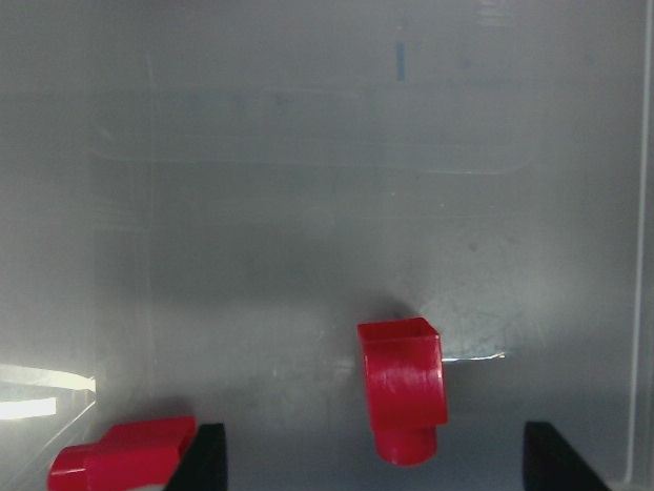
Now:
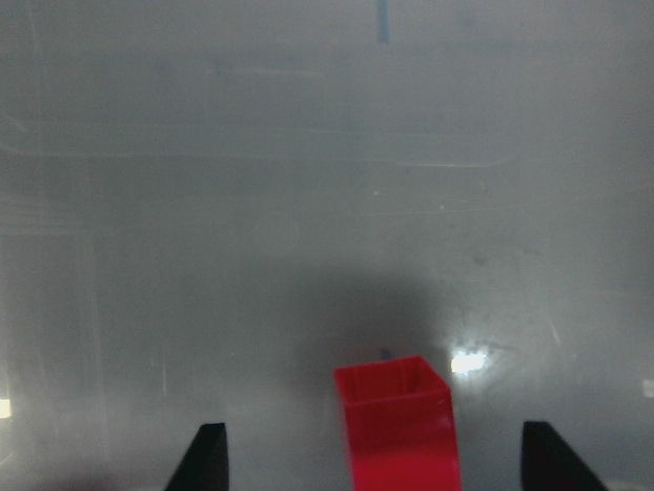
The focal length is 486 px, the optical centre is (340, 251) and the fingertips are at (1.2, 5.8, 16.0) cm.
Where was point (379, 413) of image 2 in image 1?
[386, 349]
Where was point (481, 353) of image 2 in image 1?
[470, 318]
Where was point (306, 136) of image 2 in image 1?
[339, 149]
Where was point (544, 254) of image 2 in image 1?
[523, 244]
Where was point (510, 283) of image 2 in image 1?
[496, 265]
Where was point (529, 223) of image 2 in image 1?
[512, 219]
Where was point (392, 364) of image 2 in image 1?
[401, 322]
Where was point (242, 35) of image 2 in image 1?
[294, 75]
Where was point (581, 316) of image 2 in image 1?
[554, 293]
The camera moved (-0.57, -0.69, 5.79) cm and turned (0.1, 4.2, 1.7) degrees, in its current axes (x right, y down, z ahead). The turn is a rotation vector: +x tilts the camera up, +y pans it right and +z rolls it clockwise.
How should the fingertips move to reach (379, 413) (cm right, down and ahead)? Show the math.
Same point in image 1: (386, 349)
Lens distortion: small
With the camera's turn undone = (386, 349) rotated by (-0.1, -4.2, -1.7) degrees = (353, 349)
Parallax in y = 349 − 413 = -64 px
Pixels from centre = 349 − 251 = 98 px
Depth = (focal length × move down − pixels from centre × move ahead) ÷ parallax = (486 × (-0.69) − 98 × 5.79) ÷ (-64) = (-335.34 − 567.42) ÷ (-64) = -902.76 ÷ (-64) = 14.1 cm
Right of the camera = (x − centre x) × depth ÷ focal length = (379 − 340) × 14.1 ÷ 486 = 1.1 cm
Down from the camera = (y − centre y) × depth ÷ focal length = (413 − 251) × 14.1 ÷ 486 = 4.7 cm
From the fingertips = (right, down, depth) − fingertips = (1.1, 4.7, 14.1) − (1.2, 5.8, 16.0) = (-0.1, -1.1, -1.9) cm
Would the fingertips close on that exact spot? maybe
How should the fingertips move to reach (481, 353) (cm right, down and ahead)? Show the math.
Same point in image 1: (470, 318)
Lens distortion: small
With the camera's turn undone = (470, 318) rotated by (-0.1, -4.2, -1.7) degrees = (434, 314)
Parallax in x = 434 − 481 = -47 px
Pixels from centre = 434 − 340 = 94 px
Depth = (focal length × move right − pixels from centre × move ahead) ÷ parallax = (486 × (-0.57) − 94 × 5.79) ÷ (-47) = (-277.02 − 544.26) ÷ (-47) = -821.28 ÷ (-47) = 17.5 cm
Right of the camera = (x − centre x) × depth ÷ focal length = (481 − 340) × 17.5 ÷ 486 = 5.1 cm
Down from the camera = (y − centre y) × depth ÷ focal length = (353 − 251) × 17.5 ÷ 486 = 3.7 cm
From the fingertips = (right, down, depth) − fingertips = (5.1, 3.7, 17.5) − (1.2, 5.8, 16.0) = (3.9, -2.1, 1.5) cm
Would the fingertips close on that exact spot? no
